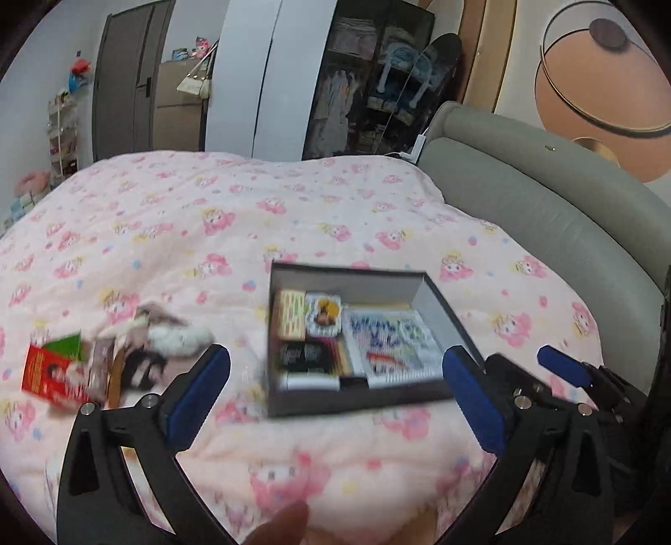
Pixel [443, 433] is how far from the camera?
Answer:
25.4 cm
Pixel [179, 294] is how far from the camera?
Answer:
43.3 cm
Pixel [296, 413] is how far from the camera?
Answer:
27.1 cm
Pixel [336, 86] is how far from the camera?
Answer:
154.8 cm
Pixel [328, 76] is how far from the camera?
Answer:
149.2 cm
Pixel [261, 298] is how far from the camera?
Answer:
47.6 cm
